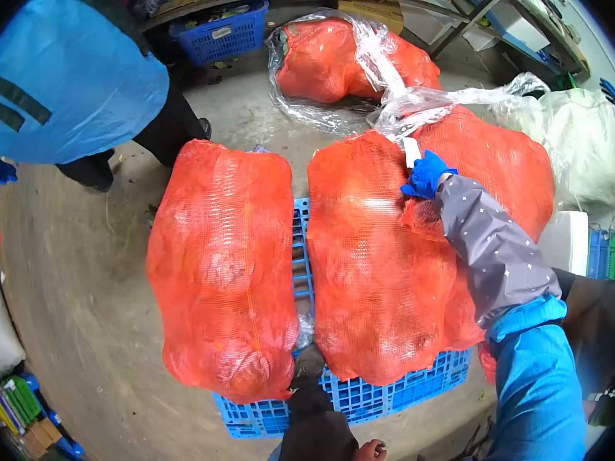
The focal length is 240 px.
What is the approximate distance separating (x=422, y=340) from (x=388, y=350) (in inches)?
3.71

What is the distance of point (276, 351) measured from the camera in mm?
568

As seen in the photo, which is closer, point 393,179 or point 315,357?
point 393,179

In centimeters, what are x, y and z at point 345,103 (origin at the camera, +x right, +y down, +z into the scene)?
(16.0, -52.9, 88.4)

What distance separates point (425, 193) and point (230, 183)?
0.417 meters

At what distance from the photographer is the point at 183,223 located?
48.7 centimetres

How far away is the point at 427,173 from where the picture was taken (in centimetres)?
39.1

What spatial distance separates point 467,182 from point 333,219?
1.120ft

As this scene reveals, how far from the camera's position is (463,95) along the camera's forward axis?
459mm

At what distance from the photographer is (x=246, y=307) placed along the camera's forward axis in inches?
19.81

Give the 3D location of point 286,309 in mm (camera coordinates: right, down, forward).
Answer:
(-54, 210, 607)

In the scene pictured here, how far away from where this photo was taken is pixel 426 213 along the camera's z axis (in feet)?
1.426

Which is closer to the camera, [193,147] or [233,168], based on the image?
[233,168]

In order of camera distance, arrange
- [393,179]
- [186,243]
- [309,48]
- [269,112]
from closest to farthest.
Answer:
[186,243], [393,179], [309,48], [269,112]

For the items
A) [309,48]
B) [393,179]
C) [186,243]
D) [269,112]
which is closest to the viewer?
[186,243]

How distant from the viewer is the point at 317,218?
0.635 meters

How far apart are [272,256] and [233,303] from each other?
153 millimetres

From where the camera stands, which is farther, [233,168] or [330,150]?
[330,150]

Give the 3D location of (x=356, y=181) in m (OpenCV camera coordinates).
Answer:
(0.119, -0.121, 0.568)

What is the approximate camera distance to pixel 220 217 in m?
0.496

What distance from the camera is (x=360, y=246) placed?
1.841 ft

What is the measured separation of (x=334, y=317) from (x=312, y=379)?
0.273 m

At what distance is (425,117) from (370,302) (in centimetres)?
47.6
